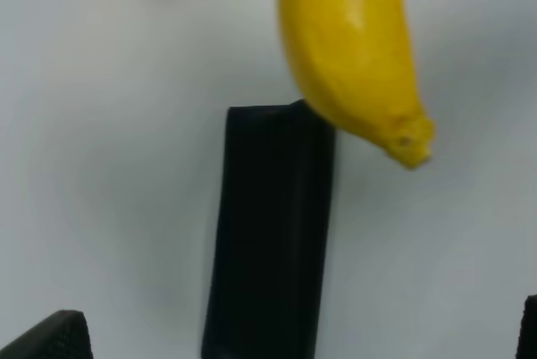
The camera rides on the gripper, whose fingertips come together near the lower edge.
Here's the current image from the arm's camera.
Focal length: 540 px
Question: Which way should I jog the tool to line it up with the banana seen at column 364, row 73, left or right?
Answer: right

Question: The banana seen at column 364, row 73: how far in front of the fingers, along the direction the hand points in meters? Leave out the unit.
Answer: 0.077

